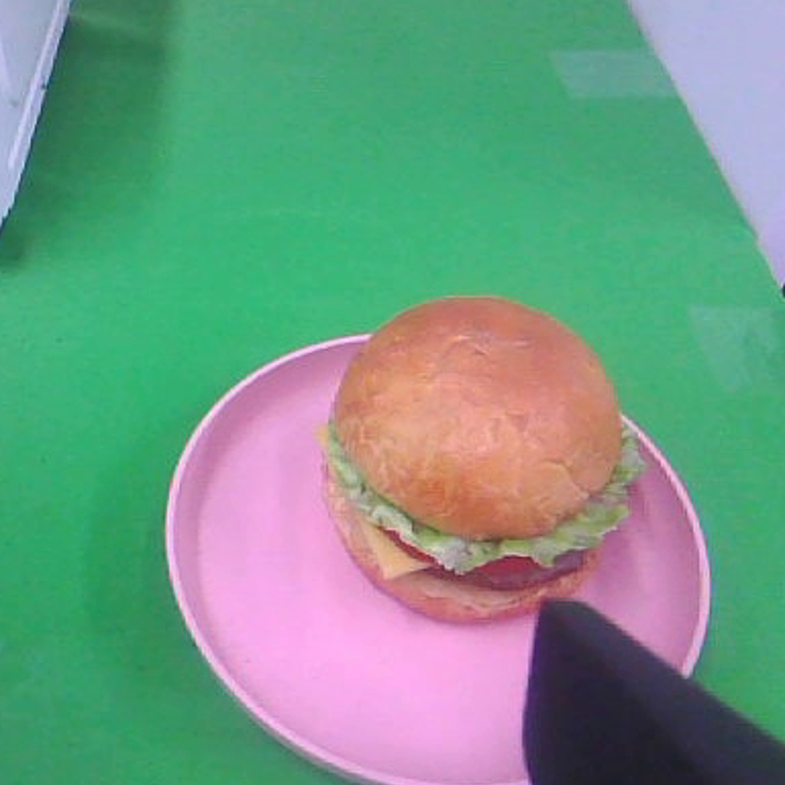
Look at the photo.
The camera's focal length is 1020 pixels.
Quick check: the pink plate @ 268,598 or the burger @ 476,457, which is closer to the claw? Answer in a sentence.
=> The closer one is the burger.
